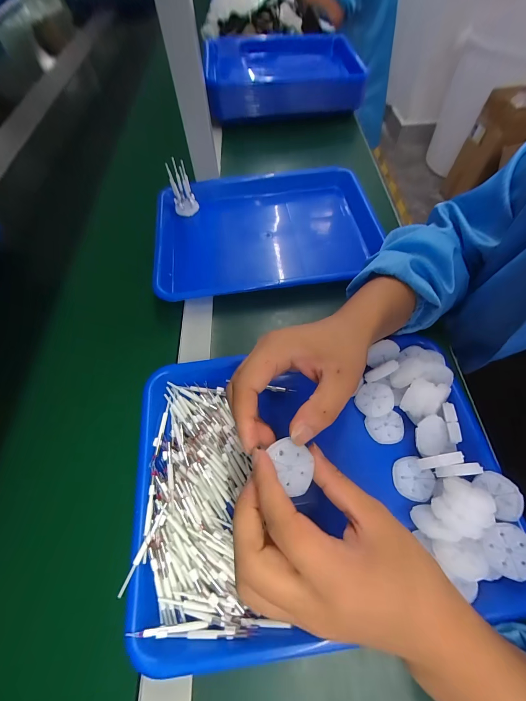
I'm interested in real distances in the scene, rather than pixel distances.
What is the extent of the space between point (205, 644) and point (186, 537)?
7.2 cm

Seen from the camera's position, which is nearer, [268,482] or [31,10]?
[268,482]

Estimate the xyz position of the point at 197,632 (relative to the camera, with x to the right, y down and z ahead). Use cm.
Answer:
(-5.1, 22.1, 22.3)

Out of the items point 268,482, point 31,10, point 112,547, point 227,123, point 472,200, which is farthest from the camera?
point 31,10

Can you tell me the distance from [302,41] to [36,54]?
1.959 meters

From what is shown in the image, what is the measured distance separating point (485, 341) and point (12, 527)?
0.899 m

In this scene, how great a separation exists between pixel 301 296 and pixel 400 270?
5.39 inches

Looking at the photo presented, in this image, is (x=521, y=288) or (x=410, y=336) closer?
(x=521, y=288)

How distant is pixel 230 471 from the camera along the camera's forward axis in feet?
0.912

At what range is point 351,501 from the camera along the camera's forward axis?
0.194 meters

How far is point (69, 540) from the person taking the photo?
636 mm

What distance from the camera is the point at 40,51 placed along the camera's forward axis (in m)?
1.615

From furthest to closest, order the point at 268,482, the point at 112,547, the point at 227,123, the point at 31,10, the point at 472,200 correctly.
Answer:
1. the point at 31,10
2. the point at 112,547
3. the point at 227,123
4. the point at 472,200
5. the point at 268,482

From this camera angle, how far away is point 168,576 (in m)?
0.234

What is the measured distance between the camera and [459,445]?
27.2 cm

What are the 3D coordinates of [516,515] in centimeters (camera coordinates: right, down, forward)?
(21.1, 13.8, 23.7)

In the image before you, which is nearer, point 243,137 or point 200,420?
point 200,420

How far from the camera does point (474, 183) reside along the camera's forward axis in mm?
1443

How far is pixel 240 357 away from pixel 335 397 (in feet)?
0.464

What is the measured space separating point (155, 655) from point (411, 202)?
1.930 metres

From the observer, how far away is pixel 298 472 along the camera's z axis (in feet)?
0.669

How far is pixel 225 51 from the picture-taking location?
64.9 cm

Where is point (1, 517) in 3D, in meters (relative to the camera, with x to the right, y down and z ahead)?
(-0.546, 0.348, 0.594)
